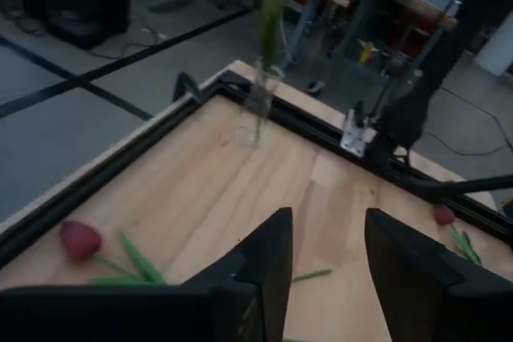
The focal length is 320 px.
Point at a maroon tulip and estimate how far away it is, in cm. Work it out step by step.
Location: (81, 238)
Endpoints: (80, 222), (80, 260)
Apparent size = 260 - 222 = 38 px
Physical size: about 3.9 cm
Distance from the camera = focal length * physical size / apparent size = 320 * 3.9 / 38 = 32.8 cm
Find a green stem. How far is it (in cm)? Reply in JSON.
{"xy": [98, 258], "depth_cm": 33.8}
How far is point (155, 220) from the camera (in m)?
0.401
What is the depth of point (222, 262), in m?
0.067
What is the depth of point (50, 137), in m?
1.430
